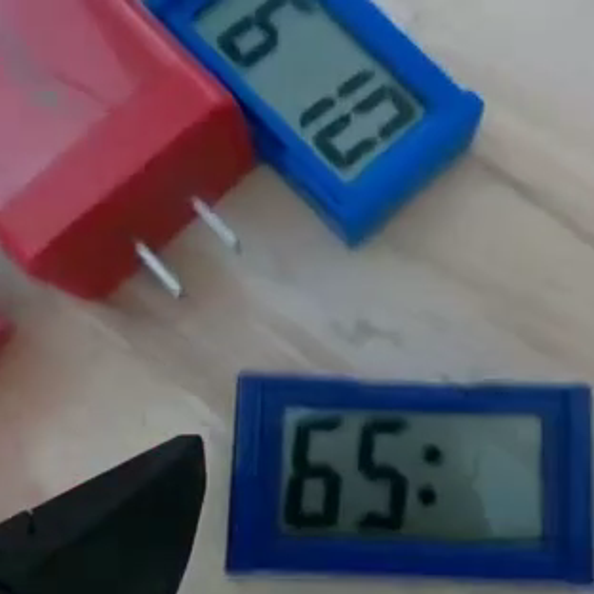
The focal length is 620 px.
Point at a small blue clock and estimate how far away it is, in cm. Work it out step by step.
Position in the image: (415, 475)
Edge pixels: (233, 472), (593, 486)
Span in pixels = sqrt((593 - 233)^2 + (486 - 472)^2) = 360 px
Physical span: about 6.1 cm
Depth = focal length * physical span / span in pixels = 620 * 6.1 / 360 = 10.5 cm
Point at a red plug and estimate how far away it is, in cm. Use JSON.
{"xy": [39, 132], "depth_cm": 9.6}
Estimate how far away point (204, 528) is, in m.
0.12
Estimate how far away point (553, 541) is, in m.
0.10
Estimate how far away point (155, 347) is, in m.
0.12
